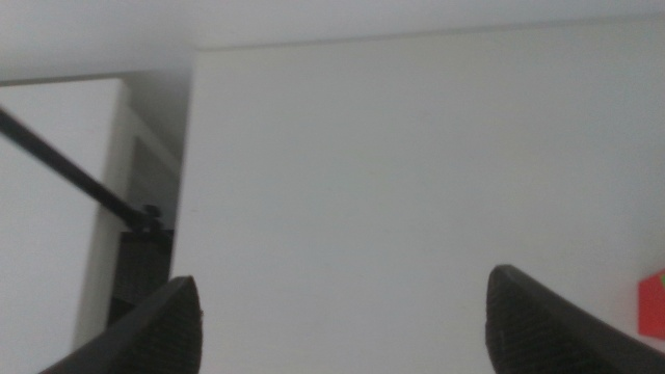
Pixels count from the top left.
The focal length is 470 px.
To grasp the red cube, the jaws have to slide right.
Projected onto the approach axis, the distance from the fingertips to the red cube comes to 0.268 meters.
